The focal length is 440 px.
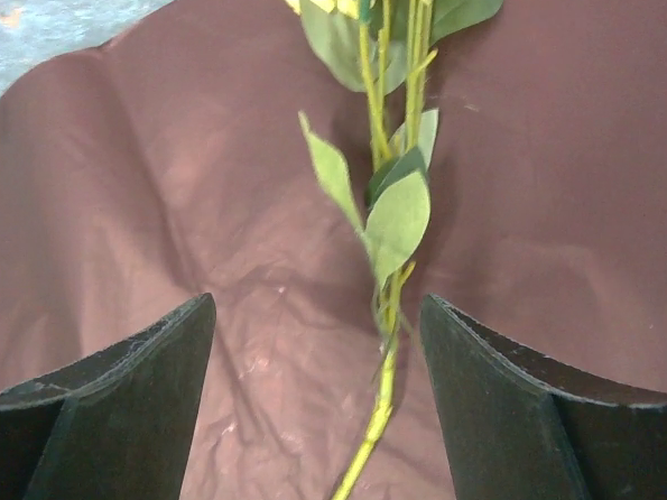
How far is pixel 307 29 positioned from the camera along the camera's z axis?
0.575 feet

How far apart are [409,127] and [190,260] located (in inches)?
5.06

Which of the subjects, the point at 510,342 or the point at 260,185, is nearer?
the point at 510,342

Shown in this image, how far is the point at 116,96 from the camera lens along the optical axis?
0.228m

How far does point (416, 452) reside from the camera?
208mm

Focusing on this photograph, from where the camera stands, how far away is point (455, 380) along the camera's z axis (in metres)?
0.112

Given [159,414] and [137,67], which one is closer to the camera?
[159,414]

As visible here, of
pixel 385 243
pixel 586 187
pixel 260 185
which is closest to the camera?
pixel 385 243

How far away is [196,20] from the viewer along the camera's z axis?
219mm

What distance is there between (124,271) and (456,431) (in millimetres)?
190

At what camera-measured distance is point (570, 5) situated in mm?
187

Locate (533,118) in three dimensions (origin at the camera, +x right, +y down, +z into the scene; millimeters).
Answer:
(87, -58, 192)

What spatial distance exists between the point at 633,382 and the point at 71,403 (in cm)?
21.0

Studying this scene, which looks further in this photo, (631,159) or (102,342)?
(102,342)

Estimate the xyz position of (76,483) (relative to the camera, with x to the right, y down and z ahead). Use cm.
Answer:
(-3.9, 3.6, 6.6)

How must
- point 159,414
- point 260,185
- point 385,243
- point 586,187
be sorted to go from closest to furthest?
point 159,414
point 385,243
point 586,187
point 260,185

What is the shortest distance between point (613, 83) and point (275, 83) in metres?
0.150

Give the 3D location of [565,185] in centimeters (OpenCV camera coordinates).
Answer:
(10.1, -2.8, 19.1)

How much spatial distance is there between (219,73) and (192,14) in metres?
0.035

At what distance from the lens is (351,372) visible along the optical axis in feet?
0.696

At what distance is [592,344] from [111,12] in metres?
0.291

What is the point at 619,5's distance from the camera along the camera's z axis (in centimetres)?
18.4

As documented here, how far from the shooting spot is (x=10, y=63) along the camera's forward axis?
24.5cm
